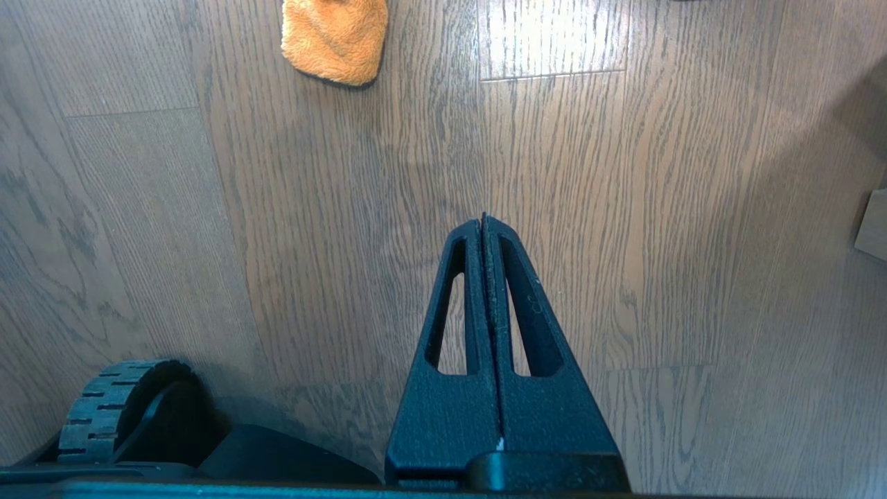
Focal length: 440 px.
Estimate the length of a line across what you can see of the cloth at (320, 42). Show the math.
Physical size ≈ 8.7 cm
Opposite edges: (281, 42), (382, 42)
Size in the image = 382 − 281 = 101 px
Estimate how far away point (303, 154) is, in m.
0.412
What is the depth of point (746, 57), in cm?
37.8
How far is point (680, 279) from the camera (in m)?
0.456
